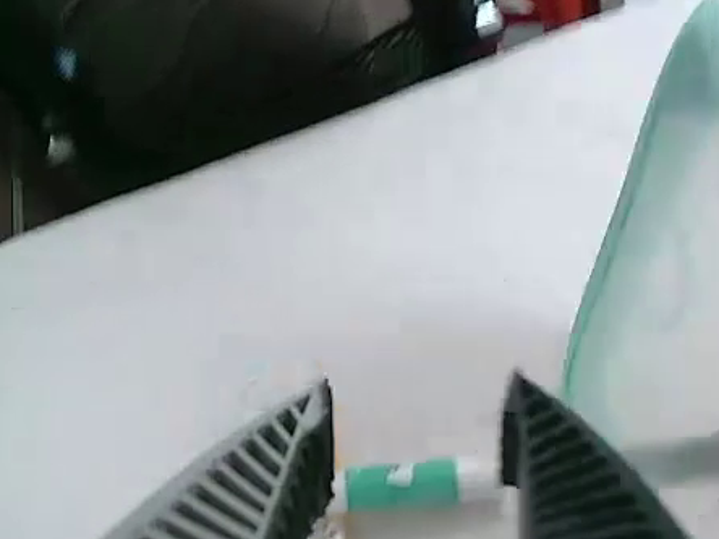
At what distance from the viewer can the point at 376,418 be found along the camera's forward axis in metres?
0.345

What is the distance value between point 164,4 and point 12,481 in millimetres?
424

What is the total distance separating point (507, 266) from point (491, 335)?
1.82 inches

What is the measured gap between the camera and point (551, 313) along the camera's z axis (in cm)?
36.7

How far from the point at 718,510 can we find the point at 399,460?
13.1 cm

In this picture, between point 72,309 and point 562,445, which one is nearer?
point 562,445

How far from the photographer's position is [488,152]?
454mm

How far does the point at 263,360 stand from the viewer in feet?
1.249

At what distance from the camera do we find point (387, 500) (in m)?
0.303

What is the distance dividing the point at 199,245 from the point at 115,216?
7.2 centimetres

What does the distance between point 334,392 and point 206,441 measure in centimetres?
6.5

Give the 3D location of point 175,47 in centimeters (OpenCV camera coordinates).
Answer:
(-16.8, -20.3, 67.0)

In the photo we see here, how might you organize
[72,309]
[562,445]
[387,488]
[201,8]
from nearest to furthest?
[562,445] < [387,488] < [72,309] < [201,8]

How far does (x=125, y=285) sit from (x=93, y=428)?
91 mm

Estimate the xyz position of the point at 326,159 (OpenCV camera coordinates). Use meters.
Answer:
(-0.022, -0.073, 0.480)

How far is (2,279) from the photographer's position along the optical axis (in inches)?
18.53

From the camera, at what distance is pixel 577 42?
517 millimetres

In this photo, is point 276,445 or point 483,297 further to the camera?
point 483,297

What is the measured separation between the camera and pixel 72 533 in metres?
0.347

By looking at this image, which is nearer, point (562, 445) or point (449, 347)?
point (562, 445)

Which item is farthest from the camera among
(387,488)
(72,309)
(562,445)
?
(72,309)

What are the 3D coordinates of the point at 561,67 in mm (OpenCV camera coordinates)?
(139, -140, 501)

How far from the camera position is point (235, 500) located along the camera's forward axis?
0.099m
